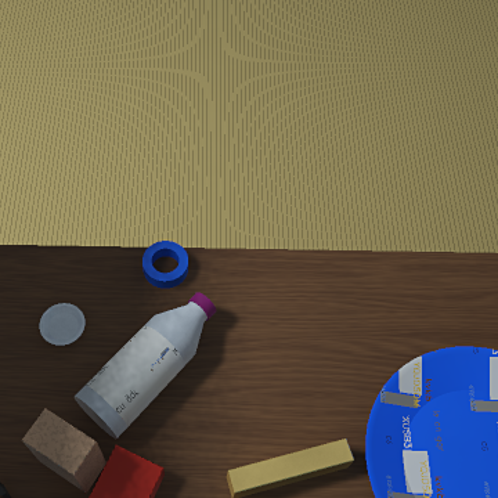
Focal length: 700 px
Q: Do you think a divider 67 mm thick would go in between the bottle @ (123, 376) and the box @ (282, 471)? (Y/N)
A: Y
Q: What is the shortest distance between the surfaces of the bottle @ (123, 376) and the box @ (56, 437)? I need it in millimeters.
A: 22 mm
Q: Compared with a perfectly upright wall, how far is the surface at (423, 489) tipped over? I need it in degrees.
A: 90 degrees
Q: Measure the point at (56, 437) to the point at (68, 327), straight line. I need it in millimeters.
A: 170 mm
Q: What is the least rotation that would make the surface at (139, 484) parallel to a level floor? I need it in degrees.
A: 0 degrees
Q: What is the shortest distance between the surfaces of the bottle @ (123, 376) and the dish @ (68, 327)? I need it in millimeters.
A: 56 mm
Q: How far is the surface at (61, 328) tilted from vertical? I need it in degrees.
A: 90 degrees
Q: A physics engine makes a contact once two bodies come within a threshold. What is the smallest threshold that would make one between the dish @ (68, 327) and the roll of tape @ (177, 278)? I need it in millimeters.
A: 84 mm
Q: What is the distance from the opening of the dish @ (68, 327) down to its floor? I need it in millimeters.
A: 6 mm
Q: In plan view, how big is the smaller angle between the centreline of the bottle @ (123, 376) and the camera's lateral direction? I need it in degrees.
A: 51 degrees
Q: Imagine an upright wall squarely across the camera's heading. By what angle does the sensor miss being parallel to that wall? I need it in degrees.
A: 60 degrees
